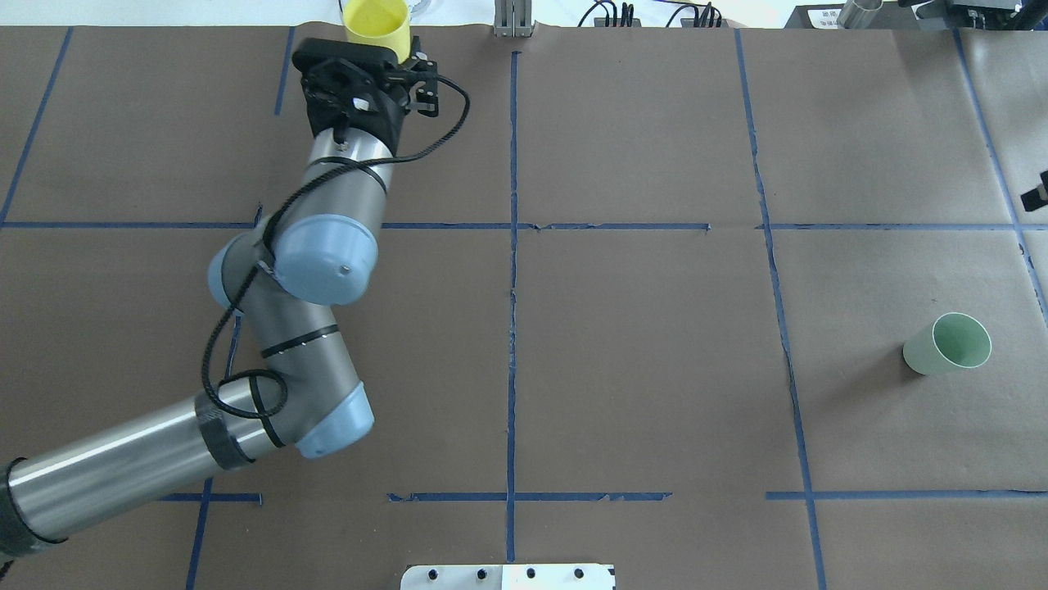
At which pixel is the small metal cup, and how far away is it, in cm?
(855, 14), 107.4 cm
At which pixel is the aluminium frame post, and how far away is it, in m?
(512, 18), 0.993 m
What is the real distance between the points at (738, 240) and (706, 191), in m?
0.098
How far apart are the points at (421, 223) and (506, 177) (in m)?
0.157
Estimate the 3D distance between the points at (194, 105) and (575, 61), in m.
0.660
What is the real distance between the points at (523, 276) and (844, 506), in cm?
53.6
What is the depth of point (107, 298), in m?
0.852
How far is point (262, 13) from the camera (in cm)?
118.0
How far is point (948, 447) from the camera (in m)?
0.789
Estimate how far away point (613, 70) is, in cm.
101.0
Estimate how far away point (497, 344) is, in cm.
82.8
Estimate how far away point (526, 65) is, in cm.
101.1
